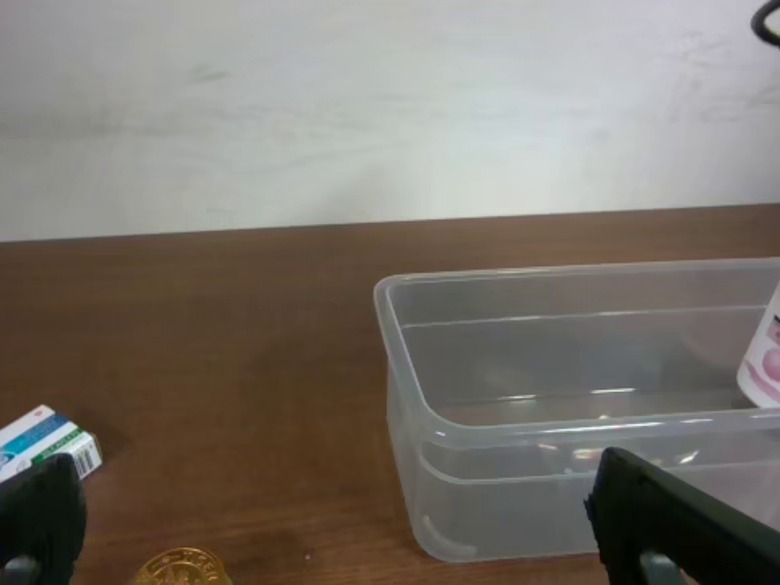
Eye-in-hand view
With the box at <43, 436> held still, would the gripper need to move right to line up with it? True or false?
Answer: false
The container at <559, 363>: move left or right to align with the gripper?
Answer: left
